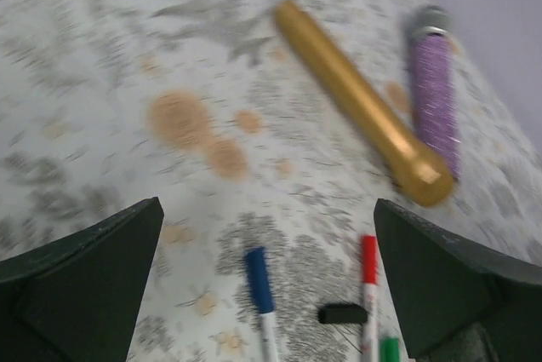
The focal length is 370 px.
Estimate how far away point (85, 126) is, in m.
0.22
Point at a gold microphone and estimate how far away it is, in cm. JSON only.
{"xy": [420, 172], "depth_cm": 32.6}
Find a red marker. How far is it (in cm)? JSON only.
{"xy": [370, 345], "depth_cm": 27.0}
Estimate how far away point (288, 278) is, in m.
0.26
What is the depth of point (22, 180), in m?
0.19
